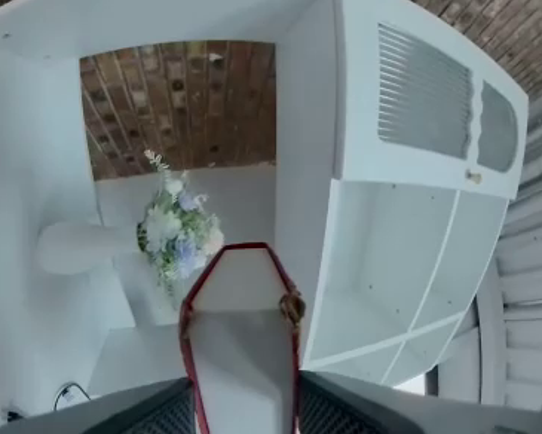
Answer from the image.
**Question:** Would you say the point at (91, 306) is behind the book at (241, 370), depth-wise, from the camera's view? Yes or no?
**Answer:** yes

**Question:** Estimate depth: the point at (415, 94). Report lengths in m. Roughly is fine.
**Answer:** 0.32 m

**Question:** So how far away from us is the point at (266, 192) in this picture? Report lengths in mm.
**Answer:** 1080 mm

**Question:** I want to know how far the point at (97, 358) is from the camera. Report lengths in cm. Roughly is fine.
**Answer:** 38 cm

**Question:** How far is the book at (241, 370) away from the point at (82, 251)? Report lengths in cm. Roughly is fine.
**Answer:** 40 cm

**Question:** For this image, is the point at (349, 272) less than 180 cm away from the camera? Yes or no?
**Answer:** yes

